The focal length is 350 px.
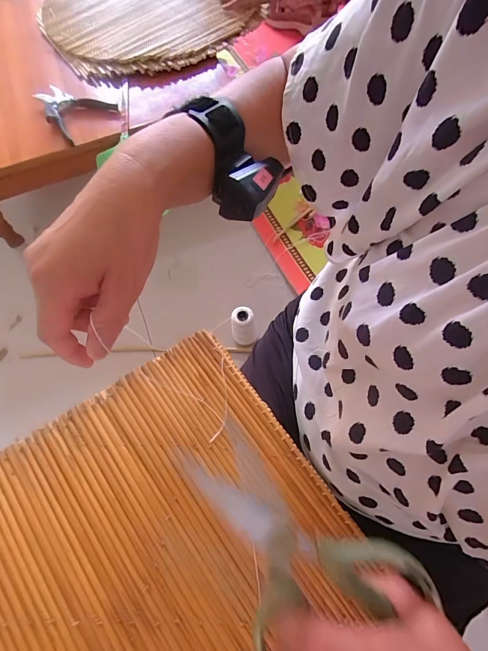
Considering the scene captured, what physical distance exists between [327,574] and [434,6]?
13.37 inches

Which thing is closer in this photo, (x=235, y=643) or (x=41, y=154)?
(x=235, y=643)

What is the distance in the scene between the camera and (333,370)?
0.325m

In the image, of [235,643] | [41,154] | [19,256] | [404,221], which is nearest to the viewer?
[404,221]

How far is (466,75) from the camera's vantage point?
0.174m

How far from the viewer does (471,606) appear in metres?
0.358

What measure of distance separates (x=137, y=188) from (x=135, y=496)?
273mm

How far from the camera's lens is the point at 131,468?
1.126ft

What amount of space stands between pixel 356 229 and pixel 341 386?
13.7 cm

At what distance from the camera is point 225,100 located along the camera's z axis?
0.272 m

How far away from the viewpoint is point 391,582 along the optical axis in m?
0.236

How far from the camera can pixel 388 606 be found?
223mm

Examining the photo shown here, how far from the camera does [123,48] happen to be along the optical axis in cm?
84.6

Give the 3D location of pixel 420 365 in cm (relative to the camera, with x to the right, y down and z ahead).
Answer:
(11.4, 2.6, 22.8)

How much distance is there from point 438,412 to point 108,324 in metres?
0.231

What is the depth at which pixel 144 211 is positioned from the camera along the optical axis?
0.730ft

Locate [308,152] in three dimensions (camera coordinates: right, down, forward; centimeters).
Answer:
(5.4, -14.5, 29.8)

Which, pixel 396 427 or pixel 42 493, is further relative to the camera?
pixel 42 493

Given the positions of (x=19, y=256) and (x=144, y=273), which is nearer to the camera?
(x=144, y=273)

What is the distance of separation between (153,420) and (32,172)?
71.1cm

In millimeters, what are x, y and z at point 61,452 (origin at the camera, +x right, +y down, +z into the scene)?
(-175, 122, 340)

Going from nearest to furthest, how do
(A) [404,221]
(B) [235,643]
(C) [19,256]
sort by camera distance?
(A) [404,221]
(B) [235,643]
(C) [19,256]

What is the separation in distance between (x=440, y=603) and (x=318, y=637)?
0.269ft
